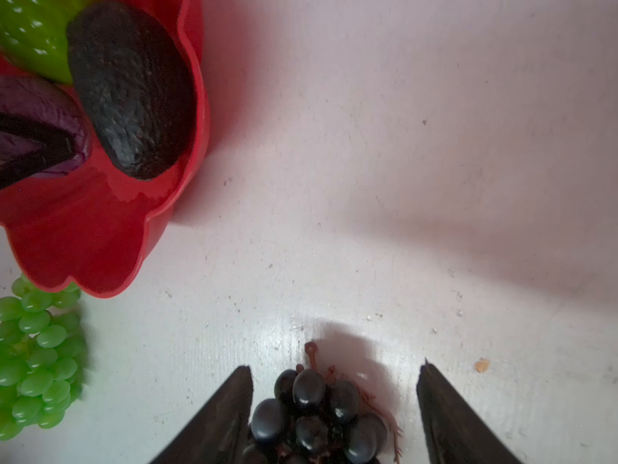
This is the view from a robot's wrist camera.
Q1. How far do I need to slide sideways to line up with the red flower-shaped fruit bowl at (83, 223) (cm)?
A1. Left: 20.9 cm

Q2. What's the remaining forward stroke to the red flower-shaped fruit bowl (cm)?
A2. 12.6 cm

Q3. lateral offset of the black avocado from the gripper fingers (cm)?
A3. Left: 11.2 cm

